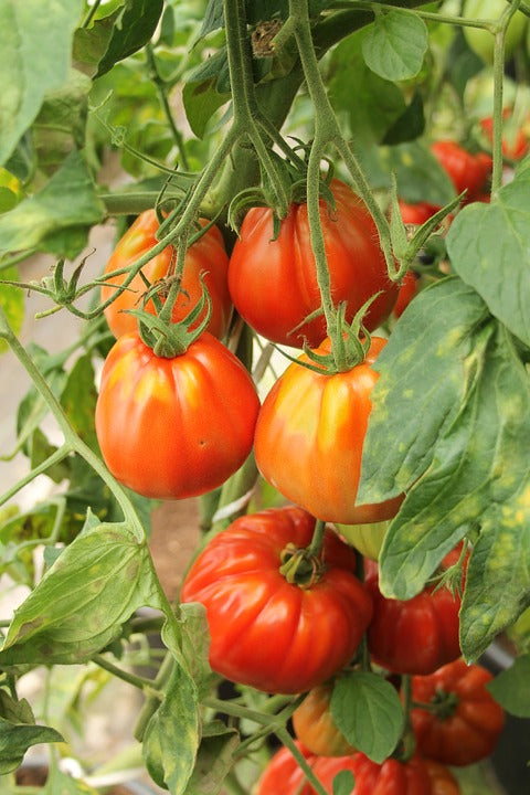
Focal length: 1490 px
> What gripper opening do I need for the tomato near (274,605), in mm? Tell me briefly.
A grasp on the tomato near (274,605) requires a jaw opening of about 82mm.
> Can you estimate how wide the green leaf near (368,713) actually is, in mm? Tell me briefly.
The span of the green leaf near (368,713) from edge to edge is 31mm.
